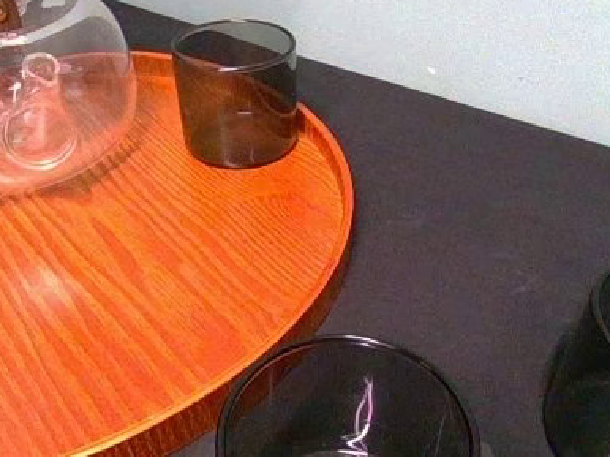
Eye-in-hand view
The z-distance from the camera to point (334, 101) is 42.1 centimetres.
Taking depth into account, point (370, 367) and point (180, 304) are 10.6 centimetres apart.
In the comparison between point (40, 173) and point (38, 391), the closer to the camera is point (38, 391).
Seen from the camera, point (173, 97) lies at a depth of 41.7 centimetres.
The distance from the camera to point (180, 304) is 26.1 centimetres.
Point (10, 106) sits 29.3 centimetres from the camera.
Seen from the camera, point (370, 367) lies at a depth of 18.3 centimetres.
